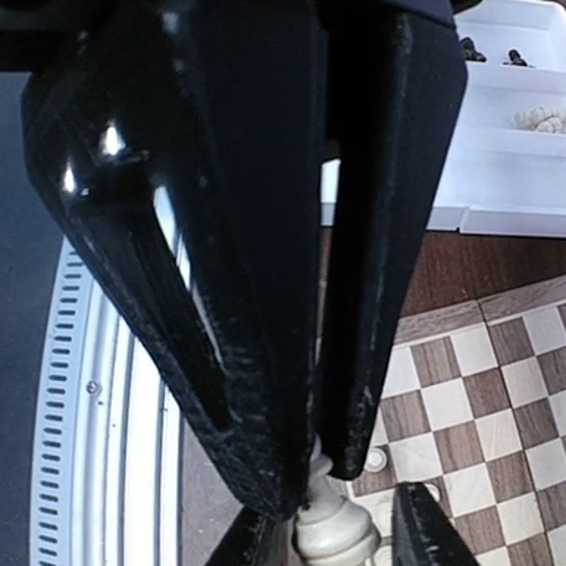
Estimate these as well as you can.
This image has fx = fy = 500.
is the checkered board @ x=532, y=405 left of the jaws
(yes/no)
no
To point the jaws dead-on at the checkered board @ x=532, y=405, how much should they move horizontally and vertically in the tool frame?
Move 136mm to the right and 142mm down.
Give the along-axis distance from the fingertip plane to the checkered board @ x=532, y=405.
179mm or so.
